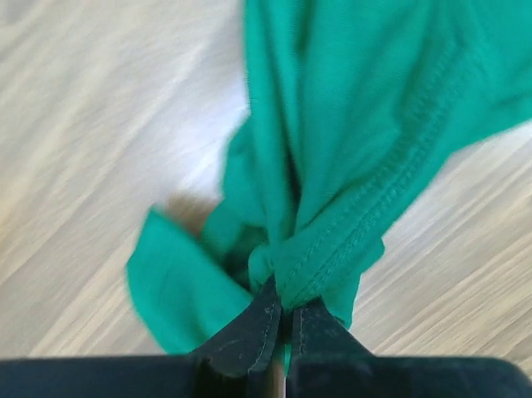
> Find the left/right offset of the green cloth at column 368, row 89 relative to the tips of the gripper. Tell me briefly.
For the green cloth: 1.2 in to the right.
> What forward advance puts the fingertips level with the green cloth? Tell me briefly.
Close to 2.6 in.
